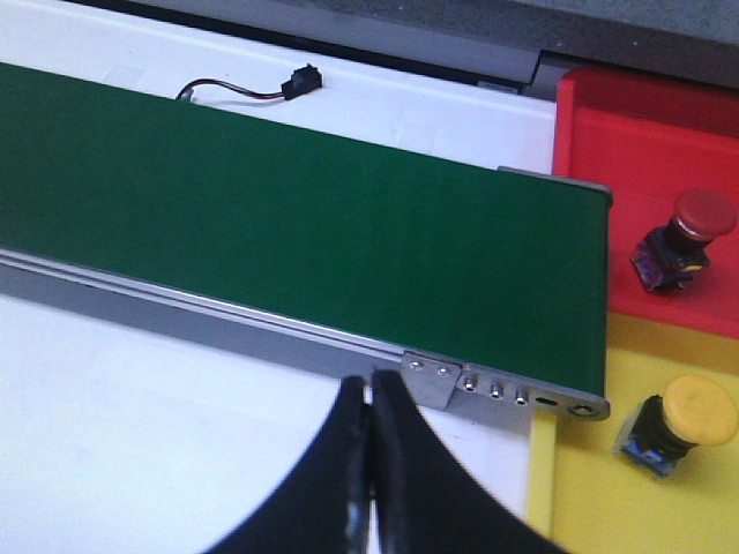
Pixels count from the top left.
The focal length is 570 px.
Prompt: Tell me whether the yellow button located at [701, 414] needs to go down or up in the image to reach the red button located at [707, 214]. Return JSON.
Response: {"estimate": "up"}

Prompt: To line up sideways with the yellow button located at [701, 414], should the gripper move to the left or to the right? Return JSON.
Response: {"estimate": "right"}

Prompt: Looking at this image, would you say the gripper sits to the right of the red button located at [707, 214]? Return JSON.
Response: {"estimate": false}

